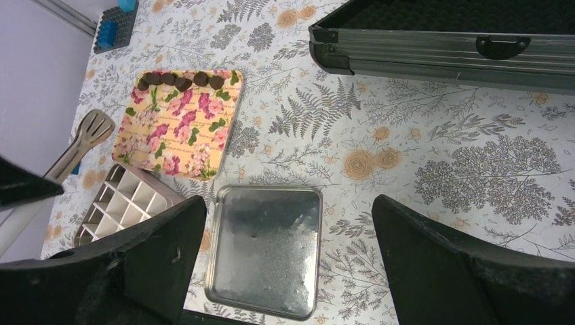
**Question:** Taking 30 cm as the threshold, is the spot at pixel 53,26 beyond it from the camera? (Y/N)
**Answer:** Y

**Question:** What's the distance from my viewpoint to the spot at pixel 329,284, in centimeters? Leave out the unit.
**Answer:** 40.2

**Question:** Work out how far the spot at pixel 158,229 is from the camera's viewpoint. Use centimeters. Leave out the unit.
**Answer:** 9.8

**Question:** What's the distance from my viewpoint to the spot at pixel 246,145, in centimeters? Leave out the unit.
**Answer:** 51.2

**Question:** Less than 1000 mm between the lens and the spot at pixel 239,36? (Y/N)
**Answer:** Y

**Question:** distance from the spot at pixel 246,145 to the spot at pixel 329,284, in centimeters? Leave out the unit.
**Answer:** 26.2

